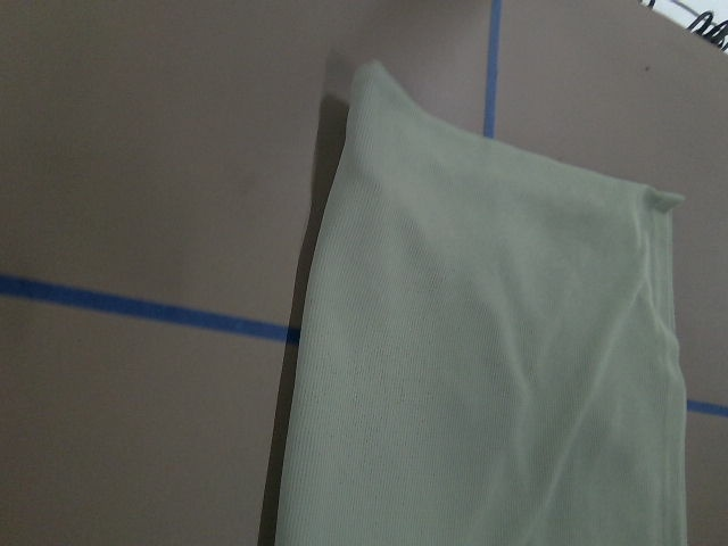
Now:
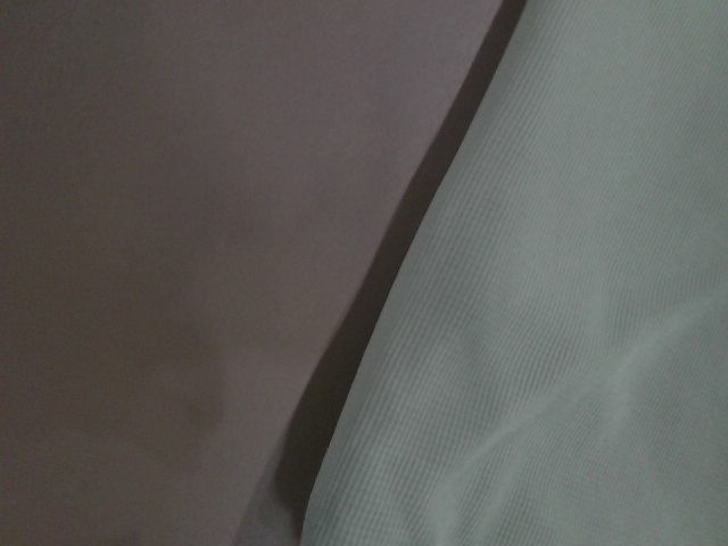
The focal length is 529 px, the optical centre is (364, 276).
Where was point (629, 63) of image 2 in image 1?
[360, 515]
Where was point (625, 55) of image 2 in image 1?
[355, 511]
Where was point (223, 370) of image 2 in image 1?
out of view
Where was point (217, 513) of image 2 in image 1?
out of view
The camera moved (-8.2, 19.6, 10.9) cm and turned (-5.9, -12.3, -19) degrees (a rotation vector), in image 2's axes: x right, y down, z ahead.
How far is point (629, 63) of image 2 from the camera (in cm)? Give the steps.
In image 1: (360, 515)
Lens distortion: small
Corrected for the turn = (360, 515) rotated by (5.9, 12.3, 19) degrees = (404, 459)
Disparity in y = 459 - 63 = 396 px
Pixels from centre = 459 - 276 = 183 px
Depth = (focal length * move down - pixels from centre * move ahead) / disparity = (529 * 19.6 - 183 * 10.9) / 396 = (10368.4 - 1994.7) / 396 = 8373.7 / 396 = 21.1 cm
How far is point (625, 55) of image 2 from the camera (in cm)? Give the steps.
In image 1: (355, 511)
Lens distortion: small
Corrected for the turn = (355, 511) rotated by (5.9, 12.3, 19) degrees = (401, 453)
Disparity in y = 453 - 55 = 398 px
Pixels from centre = 453 - 276 = 177 px
Depth = (focal length * move down - pixels from centre * move ahead) / disparity = (529 * 19.6 - 177 * 10.9) / 398 = (10368.4 - 1929.3) / 398 = 8439.1 / 398 = 21.2 cm
